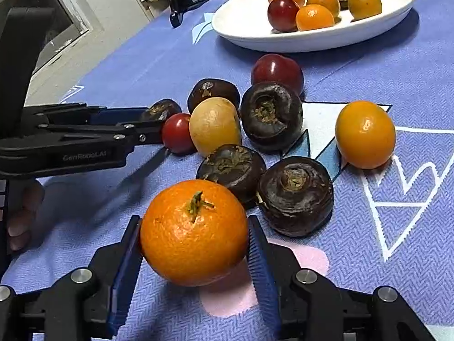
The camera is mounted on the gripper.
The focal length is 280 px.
Suppose the image were accidentally flipped left-to-right. On which side of centre would the dark fruit @ <296, 190> then be, left or right?
Answer:
left
Suppose the orange @ <194, 231> gets towed away from the dark fruit @ <296, 190>. Which side of the orange @ <194, 231> is at the back, left or right?
Answer:
right
